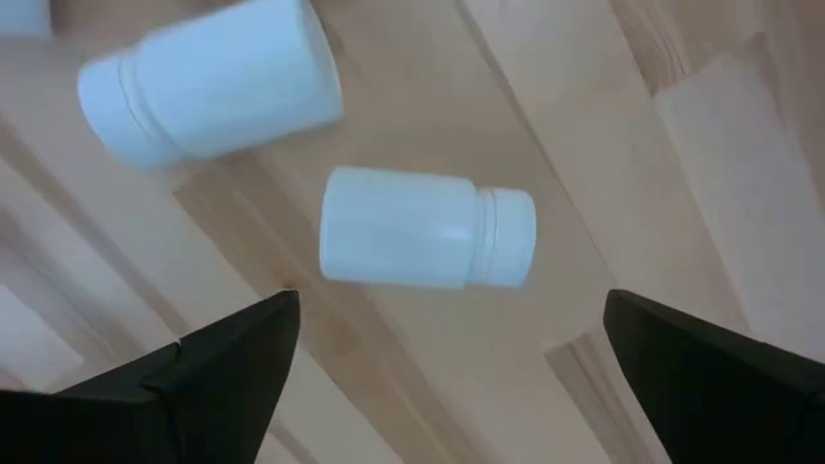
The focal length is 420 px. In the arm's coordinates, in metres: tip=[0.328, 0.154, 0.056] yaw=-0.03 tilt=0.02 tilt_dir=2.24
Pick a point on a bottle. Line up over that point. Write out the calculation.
Bottle: pixel (422, 231)
Where the gripper would land: (448, 261)
Error right in the picture ~ -0.008 m
Error up in the picture ~ 0.010 m
Picture right, in the arm's axes = (cos(yaw), sin(yaw)) = (cos(-0.03), sin(-0.03)) = (1.000, -0.030)
Picture up, in the arm's axes = (-sin(yaw), cos(yaw)) = (0.030, 1.000)
Move = error right * picture right + error up * picture up = -0.008 * (1.000, -0.030) + 0.010 * (0.030, 1.000) = (-0.008, 0.010) m
New position = tip + move = (0.328, 0.154) + (-0.008, 0.010) = (0.320, 0.164) m
Length of the move = sqrt((-0.008)**2 + 0.010**2) = 0.013 m
Lined up before the move (within 0.02 m)? 0.013 < 0.02, so yes
